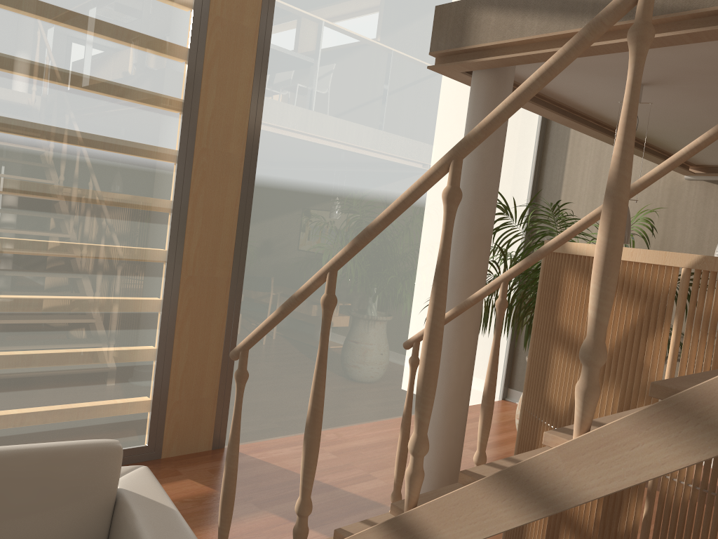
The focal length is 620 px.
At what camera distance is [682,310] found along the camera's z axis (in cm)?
216

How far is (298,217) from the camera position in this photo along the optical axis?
4429 millimetres

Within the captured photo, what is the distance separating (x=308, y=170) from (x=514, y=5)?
207cm

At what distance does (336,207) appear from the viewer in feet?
15.3

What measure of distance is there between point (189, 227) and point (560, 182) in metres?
3.97

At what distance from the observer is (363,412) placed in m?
5.15

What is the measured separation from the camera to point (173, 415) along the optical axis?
155 inches

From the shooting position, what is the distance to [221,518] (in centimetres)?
223

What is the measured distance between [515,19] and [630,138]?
1.66 m

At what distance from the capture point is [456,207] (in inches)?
61.3

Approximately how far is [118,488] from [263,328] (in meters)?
0.79

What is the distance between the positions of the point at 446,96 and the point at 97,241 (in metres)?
3.18

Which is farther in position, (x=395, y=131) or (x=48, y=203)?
(x=395, y=131)

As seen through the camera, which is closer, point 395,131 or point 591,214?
point 591,214

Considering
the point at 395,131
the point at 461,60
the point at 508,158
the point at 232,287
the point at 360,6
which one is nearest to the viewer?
the point at 461,60

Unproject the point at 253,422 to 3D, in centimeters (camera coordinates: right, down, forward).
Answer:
(-75, 108, 439)

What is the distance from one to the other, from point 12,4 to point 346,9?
2.23m

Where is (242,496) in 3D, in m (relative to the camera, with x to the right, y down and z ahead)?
(-0.66, 1.29, 3.54)

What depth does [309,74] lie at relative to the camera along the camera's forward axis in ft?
14.2

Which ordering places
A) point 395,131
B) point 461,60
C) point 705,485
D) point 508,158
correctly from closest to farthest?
point 705,485 → point 461,60 → point 395,131 → point 508,158

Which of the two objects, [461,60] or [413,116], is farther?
[413,116]

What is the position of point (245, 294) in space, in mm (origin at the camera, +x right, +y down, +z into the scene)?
(-766, 168, 4208)

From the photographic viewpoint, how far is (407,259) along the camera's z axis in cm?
527
